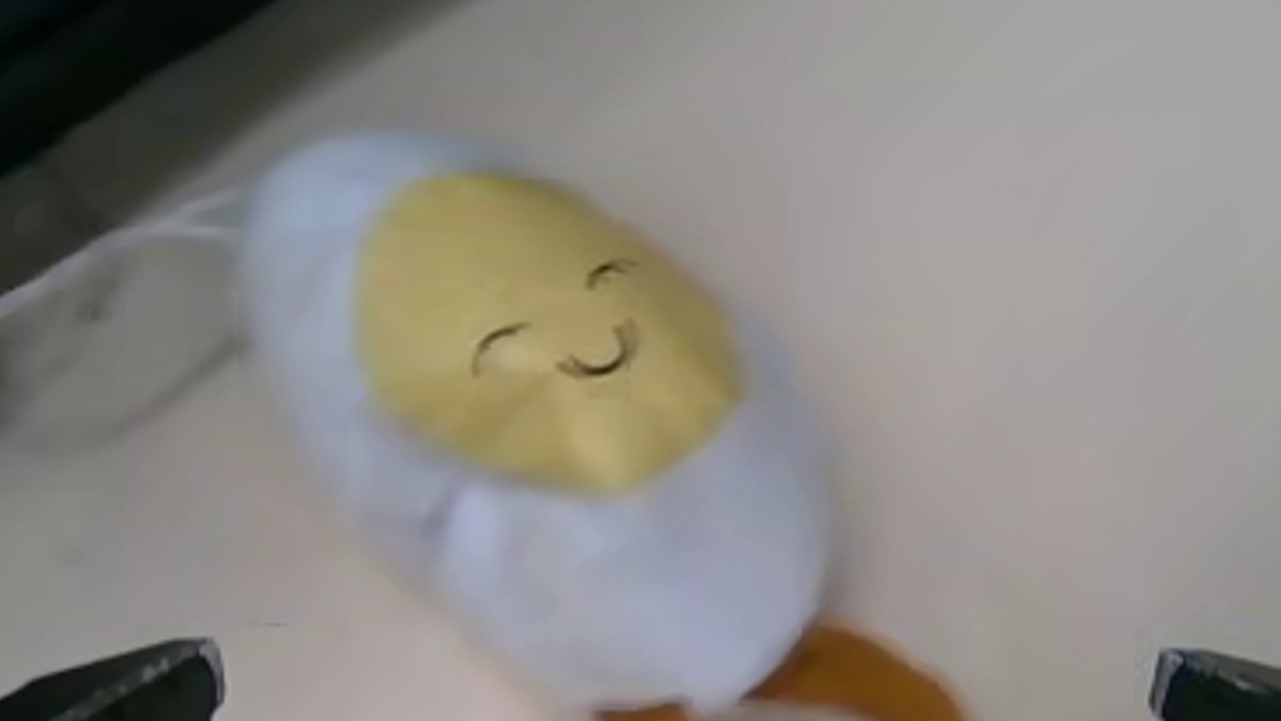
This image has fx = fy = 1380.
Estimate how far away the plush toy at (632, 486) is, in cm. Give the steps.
True span ≈ 5.2 cm
Opposite edges: (455, 607), (788, 381)
Span in pixels = √((788 - 455)² + (607 - 381)²) = 402 px
Depth = focal length × true span / span in pixels = 1380 × 5.2 / 402 = 17.9 cm
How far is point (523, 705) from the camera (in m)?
0.176
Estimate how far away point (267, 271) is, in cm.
17.9
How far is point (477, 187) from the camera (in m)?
0.174
